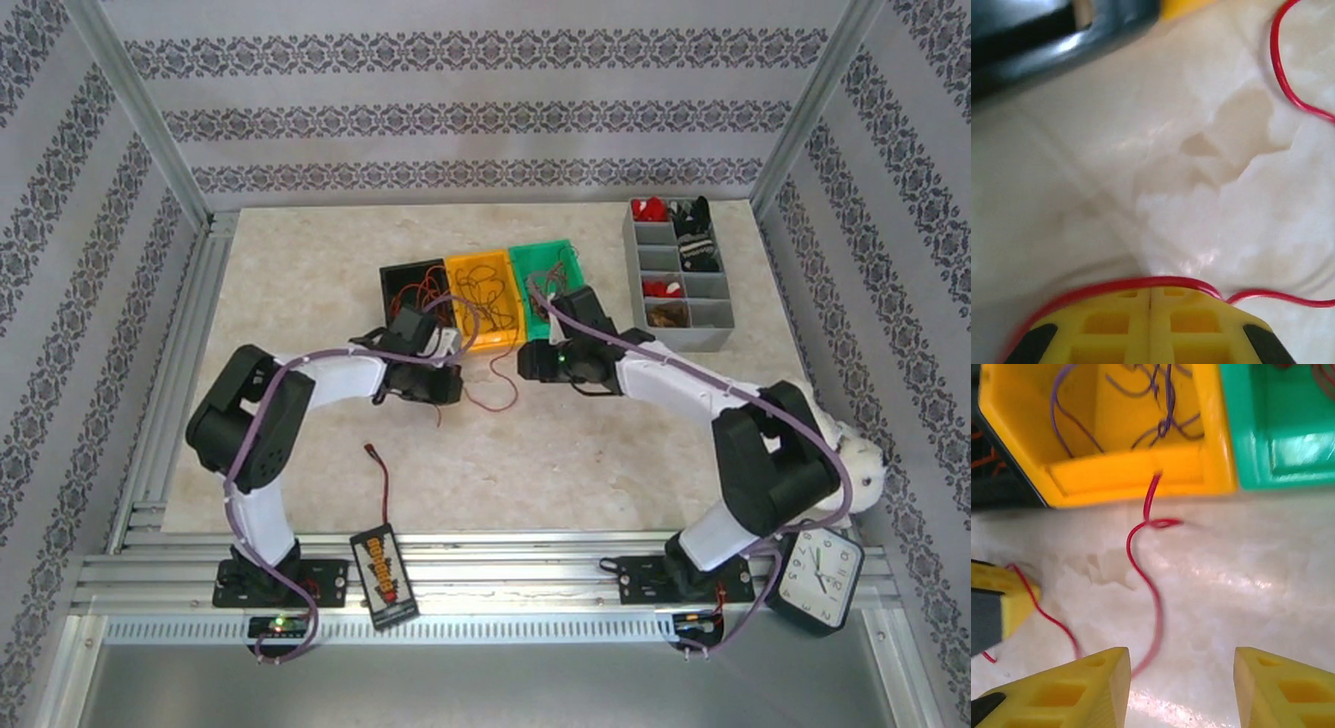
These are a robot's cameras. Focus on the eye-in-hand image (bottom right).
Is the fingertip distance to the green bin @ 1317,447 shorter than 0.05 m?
No.
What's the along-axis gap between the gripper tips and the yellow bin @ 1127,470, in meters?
0.092 m.
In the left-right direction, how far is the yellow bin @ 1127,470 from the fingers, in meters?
Left by 0.028 m.
